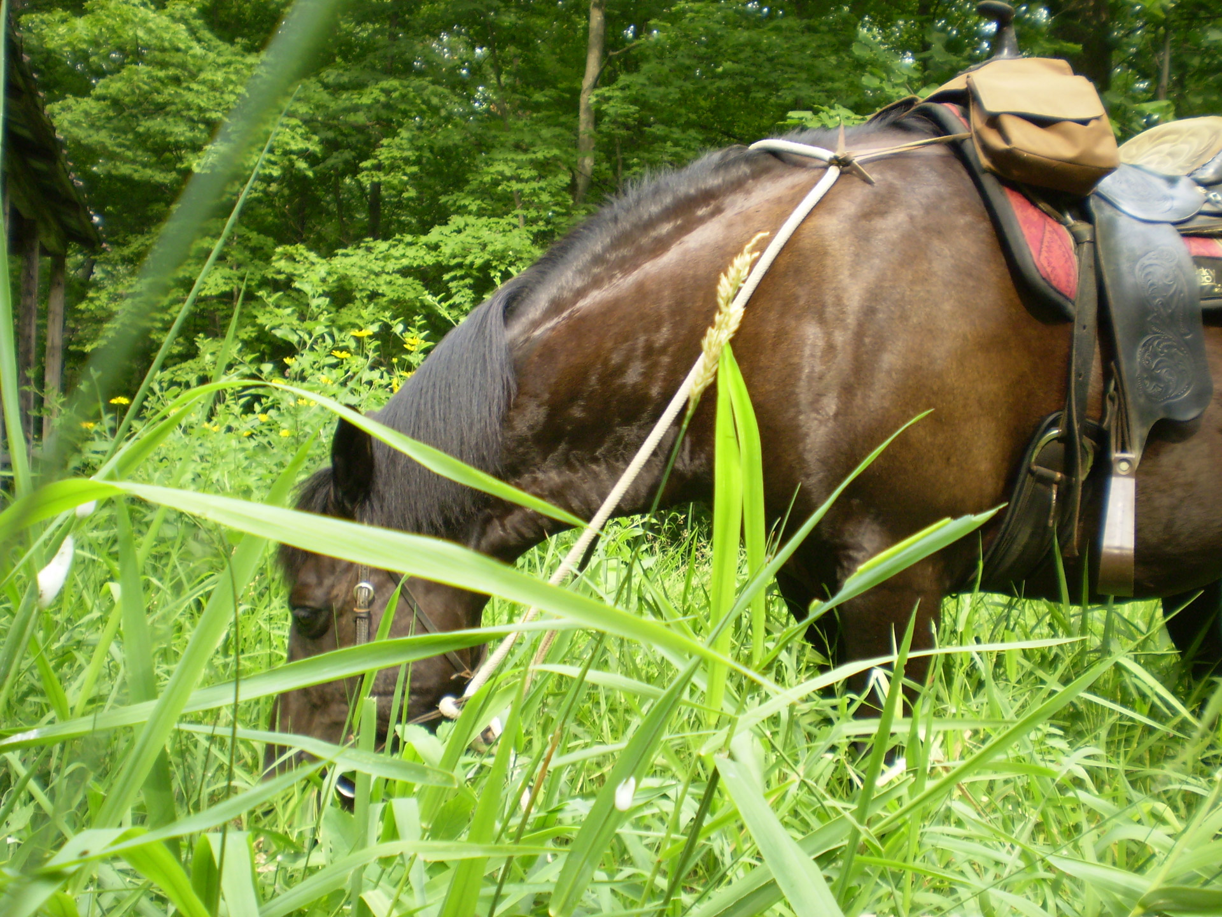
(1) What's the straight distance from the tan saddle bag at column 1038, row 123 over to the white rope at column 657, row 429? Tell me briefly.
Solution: 0.93 m
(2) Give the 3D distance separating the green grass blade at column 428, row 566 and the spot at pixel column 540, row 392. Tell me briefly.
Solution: Best guess: 1.06 m.
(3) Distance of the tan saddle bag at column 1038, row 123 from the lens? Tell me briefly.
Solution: Looks like 1.55 m.
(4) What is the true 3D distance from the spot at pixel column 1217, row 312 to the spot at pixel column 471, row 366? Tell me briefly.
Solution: ~1.28 m
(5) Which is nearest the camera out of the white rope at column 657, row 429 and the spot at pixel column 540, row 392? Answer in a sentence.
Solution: I'd say the white rope at column 657, row 429.
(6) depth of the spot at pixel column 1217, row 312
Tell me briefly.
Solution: Around 1.57 m.
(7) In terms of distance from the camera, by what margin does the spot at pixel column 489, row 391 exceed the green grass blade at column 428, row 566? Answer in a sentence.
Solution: It's 1.00 m deeper.
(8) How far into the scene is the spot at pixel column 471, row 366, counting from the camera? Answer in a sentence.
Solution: The depth is 1.61 m.
